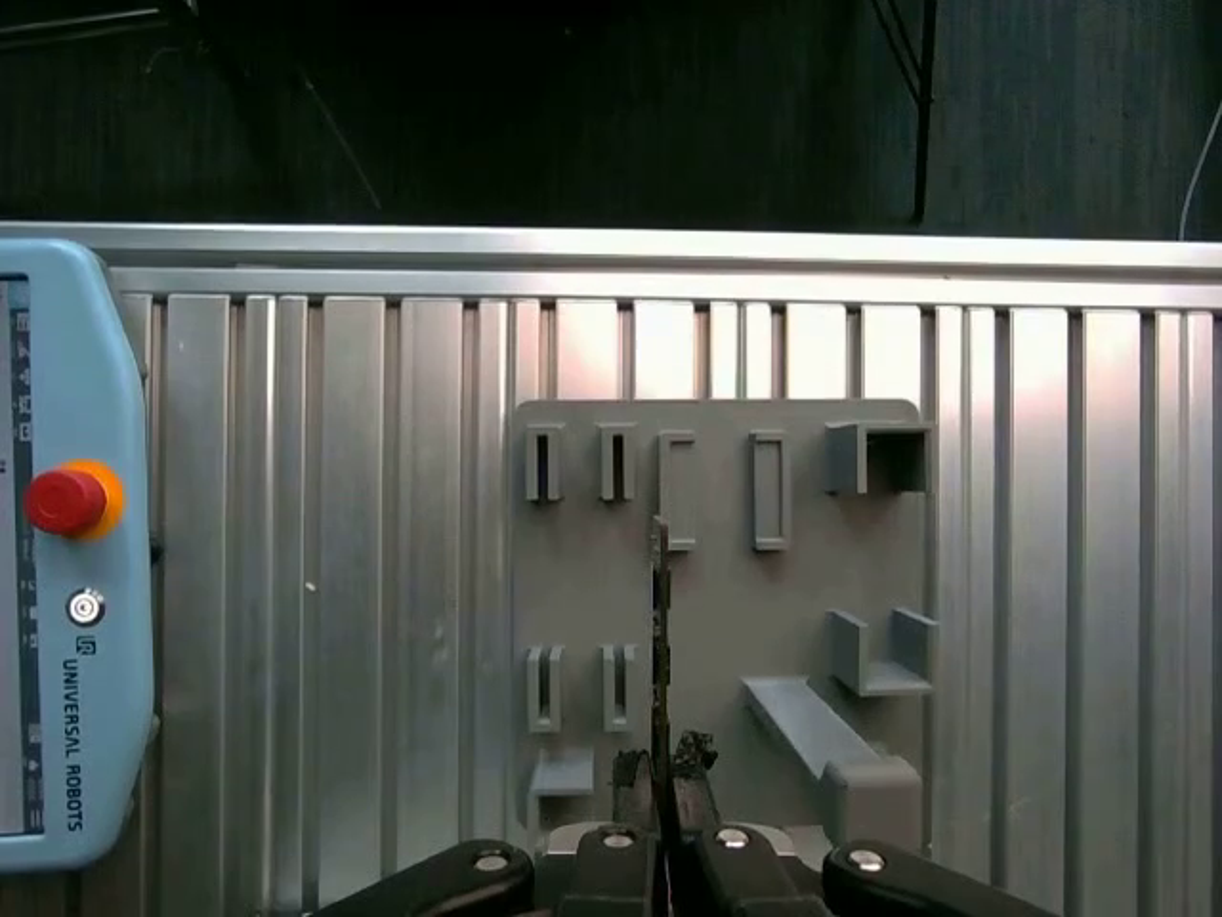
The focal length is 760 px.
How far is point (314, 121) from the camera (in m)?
1.20
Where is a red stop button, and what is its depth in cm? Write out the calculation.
Pixel: (65, 501)
Edges: (65, 470), (65, 535)
Span in pixels = 535 - 470 = 65 px
Real span ≈ 2.8 cm
Depth = focal length * real span / span in pixels = 760 * 2.8 / 65 = 32.7 cm
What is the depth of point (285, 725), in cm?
38.1
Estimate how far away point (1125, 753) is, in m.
0.39
